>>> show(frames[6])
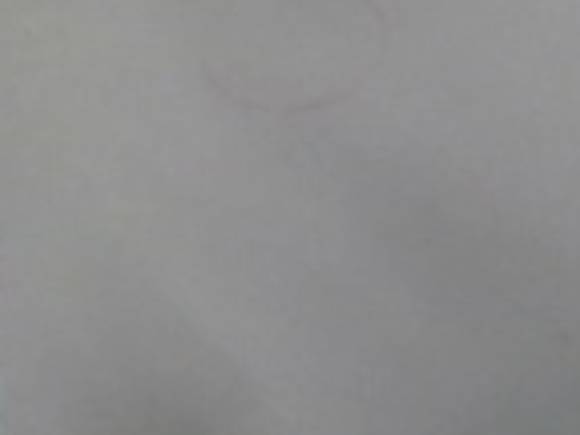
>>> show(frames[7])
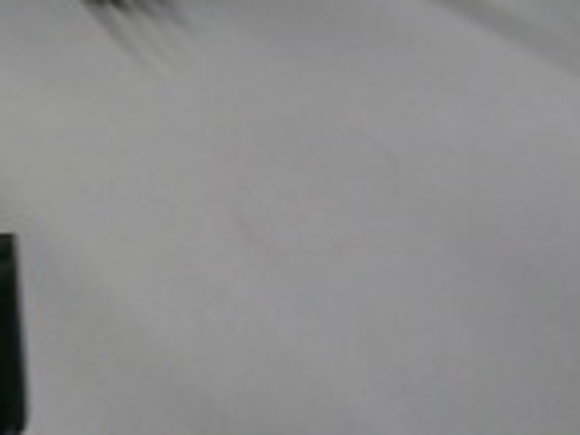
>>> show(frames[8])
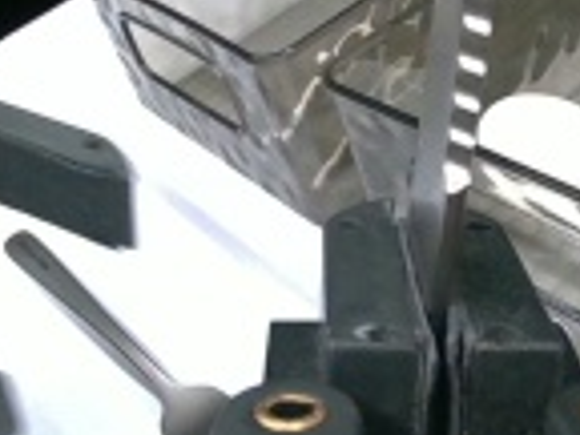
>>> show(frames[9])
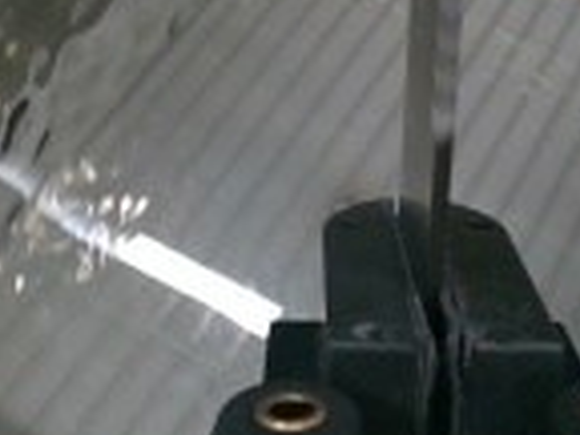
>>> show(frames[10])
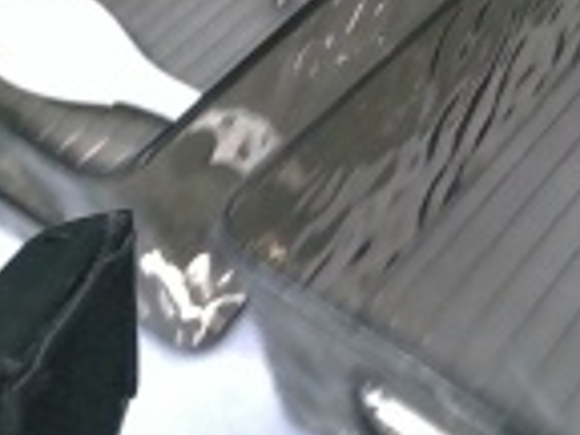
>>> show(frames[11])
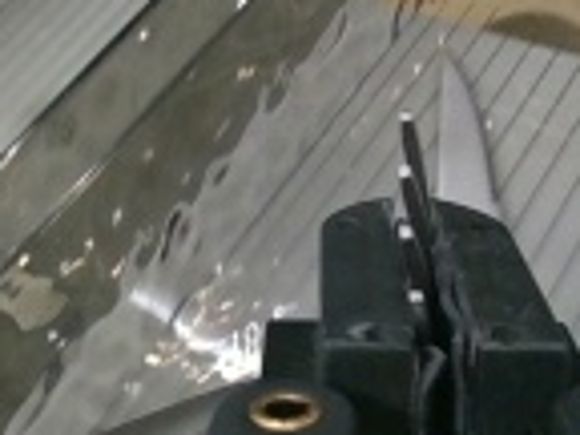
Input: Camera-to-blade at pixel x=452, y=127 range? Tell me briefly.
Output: Depth: 30.2 cm.
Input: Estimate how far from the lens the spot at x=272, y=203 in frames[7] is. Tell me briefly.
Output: I'd say 20.8 cm.
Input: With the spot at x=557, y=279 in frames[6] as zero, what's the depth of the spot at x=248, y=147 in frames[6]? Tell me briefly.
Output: Around 2.6 cm, I think.
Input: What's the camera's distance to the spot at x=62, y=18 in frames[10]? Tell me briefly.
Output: I'd say 30.4 cm.
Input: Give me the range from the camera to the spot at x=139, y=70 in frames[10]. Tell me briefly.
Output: Approximately 28.9 cm.
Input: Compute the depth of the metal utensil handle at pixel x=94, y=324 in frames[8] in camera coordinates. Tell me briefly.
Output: 32.2 cm or so.
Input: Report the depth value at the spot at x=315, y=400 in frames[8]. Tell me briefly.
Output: It's 6.9 cm away.
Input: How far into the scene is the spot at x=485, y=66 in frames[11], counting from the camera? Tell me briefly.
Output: The spot at x=485, y=66 in frames[11] sits about 32.0 cm away.
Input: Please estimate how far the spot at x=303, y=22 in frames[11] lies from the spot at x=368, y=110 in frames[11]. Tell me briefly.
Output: About 5.0 cm, straight-line.
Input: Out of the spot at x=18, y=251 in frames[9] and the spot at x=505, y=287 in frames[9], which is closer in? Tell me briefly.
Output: The spot at x=505, y=287 in frames[9] is the nearer one.
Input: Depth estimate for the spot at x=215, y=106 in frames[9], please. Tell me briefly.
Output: Roughly 25.4 cm.
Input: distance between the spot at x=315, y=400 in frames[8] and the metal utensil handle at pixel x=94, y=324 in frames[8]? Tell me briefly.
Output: Roughly 26.4 cm.
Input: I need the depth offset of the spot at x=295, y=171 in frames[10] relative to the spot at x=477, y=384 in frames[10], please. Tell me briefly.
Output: That's about -4.0 cm.
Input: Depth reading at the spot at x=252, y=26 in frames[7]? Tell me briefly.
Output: Maybe 25.3 cm.
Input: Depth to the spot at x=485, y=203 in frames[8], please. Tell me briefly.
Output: It's roughly 22.4 cm from the lens.
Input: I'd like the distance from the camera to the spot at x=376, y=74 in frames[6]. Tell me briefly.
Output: Roughly 17.4 cm from the viewpoint.
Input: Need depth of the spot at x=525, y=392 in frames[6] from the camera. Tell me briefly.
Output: It's roughly 13.1 cm from the lens.
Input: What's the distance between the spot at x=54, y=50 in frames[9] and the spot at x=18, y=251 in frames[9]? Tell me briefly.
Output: 5.5 cm
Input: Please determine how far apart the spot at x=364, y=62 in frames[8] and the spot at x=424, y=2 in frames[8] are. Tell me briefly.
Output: Around 3.0 cm.
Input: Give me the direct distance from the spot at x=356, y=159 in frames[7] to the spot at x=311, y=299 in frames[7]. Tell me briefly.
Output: Close to 4.1 cm.
